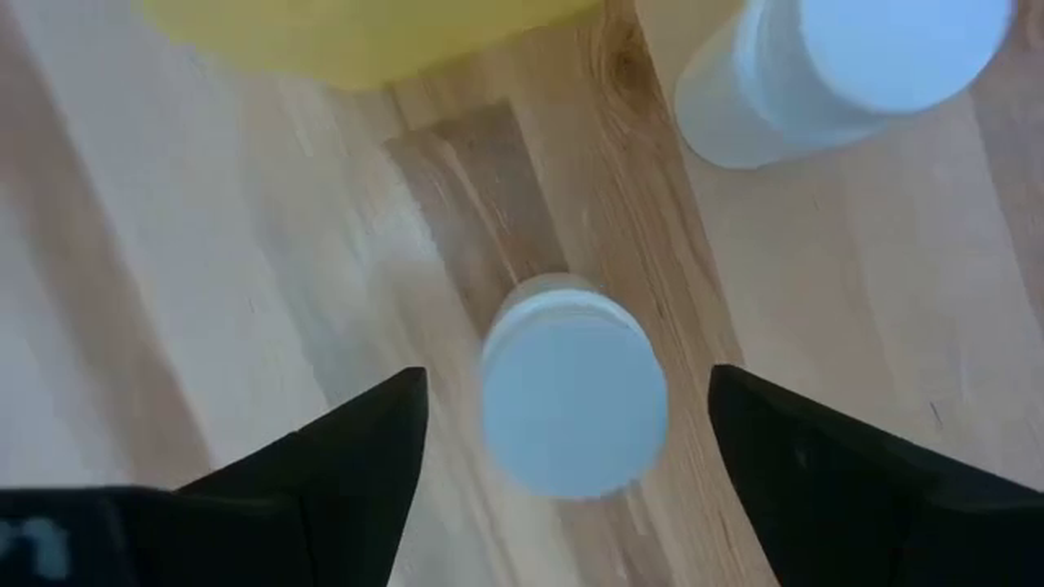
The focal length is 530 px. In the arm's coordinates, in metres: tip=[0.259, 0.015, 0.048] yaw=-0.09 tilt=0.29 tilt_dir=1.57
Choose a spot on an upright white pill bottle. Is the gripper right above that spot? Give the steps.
Upright white pill bottle: at (571, 410)
Going straight down, the gripper lands at: (574, 391)
Gap right in the image: about -0.002 m
Gap up in the image: about -0.001 m
Image right, in the arm's axes = (cos(yaw), sin(yaw)) = (cos(-0.09), sin(-0.09)) = (0.996, -0.090)
Image up, in the arm's axes = (-sin(yaw), cos(yaw)) = (0.090, 0.996)
Move = gap right * image right + gap up * image up = -0.002 * (0.996, -0.090) + (-0.001) * (0.090, 0.996) = (-0.002, -0.001) m
New position = tip + move = (0.259, 0.015) + (-0.002, -0.001) = (0.257, 0.014) m
Distance to move = sqrt((-0.002)^2 + (-0.001)^2) = 0.002 m
Lined up (within 0.02 m)? 0.002 < 0.02, so yes
